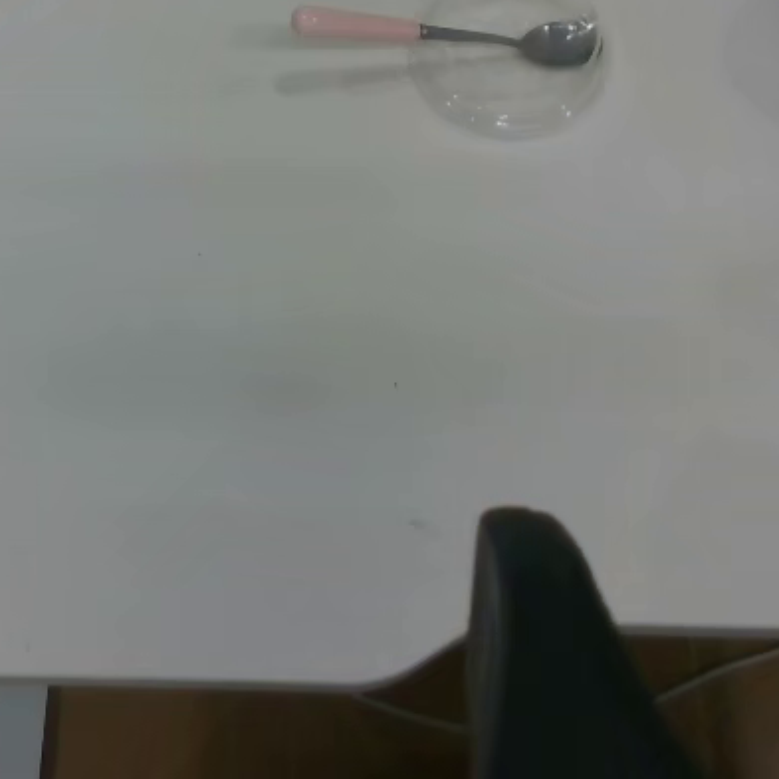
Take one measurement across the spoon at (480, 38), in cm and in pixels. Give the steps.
True size ~ 14.1 cm
Edge pixels: (291, 29), (600, 45)
Size in the image = sqrt((600 - 291)**2 + (45 - 29)**2) = 309 px
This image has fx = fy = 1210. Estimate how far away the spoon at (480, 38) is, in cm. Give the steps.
Distance from the camera = focal length * true size / size in the image = 1210 * 14.1 / 309 = 55.2 cm
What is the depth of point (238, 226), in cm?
53.0
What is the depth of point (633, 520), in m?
0.470
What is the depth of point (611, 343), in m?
0.502
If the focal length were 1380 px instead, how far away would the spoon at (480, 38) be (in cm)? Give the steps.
Distance from the camera = focal length * true size / size in the image = 1380 * 14.1 / 309 = 63.0 cm
